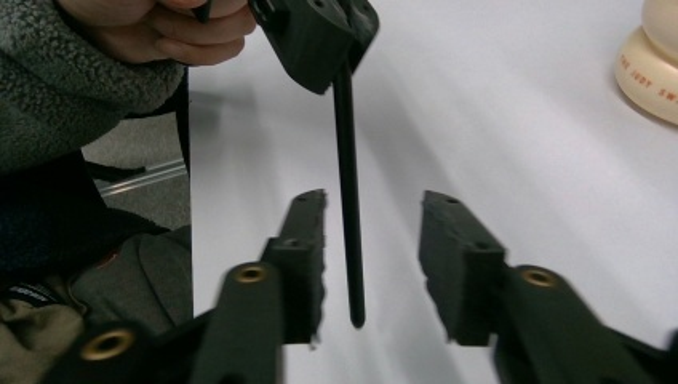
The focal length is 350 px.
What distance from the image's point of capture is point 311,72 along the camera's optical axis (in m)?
0.100

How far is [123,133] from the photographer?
45.56 inches

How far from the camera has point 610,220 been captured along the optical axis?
0.563 ft

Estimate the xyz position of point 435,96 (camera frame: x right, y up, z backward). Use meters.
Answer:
(0.070, 0.069, -0.251)

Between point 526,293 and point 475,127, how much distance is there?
0.183 m

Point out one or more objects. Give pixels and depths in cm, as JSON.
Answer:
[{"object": "rod", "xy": [347, 199], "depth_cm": 10.9}]

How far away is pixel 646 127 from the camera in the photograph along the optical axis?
0.670ft

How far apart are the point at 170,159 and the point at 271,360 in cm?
111.8

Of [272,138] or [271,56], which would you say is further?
[271,56]

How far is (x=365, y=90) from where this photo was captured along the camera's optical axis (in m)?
0.268

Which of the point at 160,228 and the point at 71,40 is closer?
the point at 71,40

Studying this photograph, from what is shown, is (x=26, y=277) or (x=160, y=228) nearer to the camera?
(x=26, y=277)

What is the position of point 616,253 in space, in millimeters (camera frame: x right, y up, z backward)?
(130, -29, -161)

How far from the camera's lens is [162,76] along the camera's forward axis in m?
0.219

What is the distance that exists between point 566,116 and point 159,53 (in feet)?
0.802

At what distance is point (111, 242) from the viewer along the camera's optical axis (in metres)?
0.313

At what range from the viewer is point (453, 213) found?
0.086 metres

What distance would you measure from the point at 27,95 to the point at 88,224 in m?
0.155
